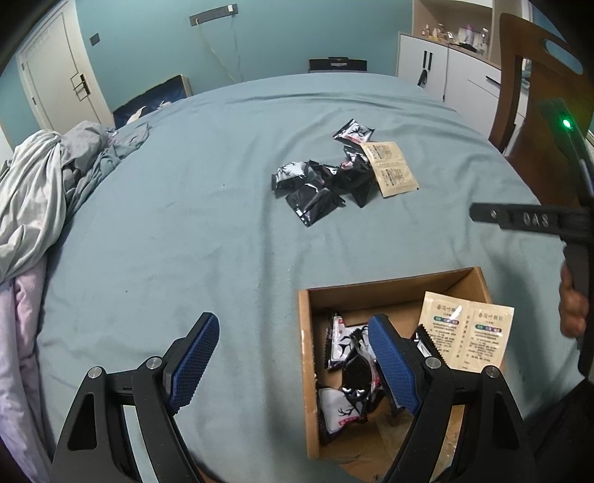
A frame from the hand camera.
<question>Where along the depth axis is the brown cardboard box at (306, 375), counting from the camera? Round it.</question>
<answer>Maybe 5 in.</answer>
<question>Which would the camera see as farther away: pixel (407, 161) or the beige double sachet at (466, 331)?</question>
<answer>Pixel (407, 161) is the farther one.</answer>
<question>What's the z-distance of pixel (214, 217) from the camera? Round it.</question>
<answer>Estimated at 12 in.</answer>
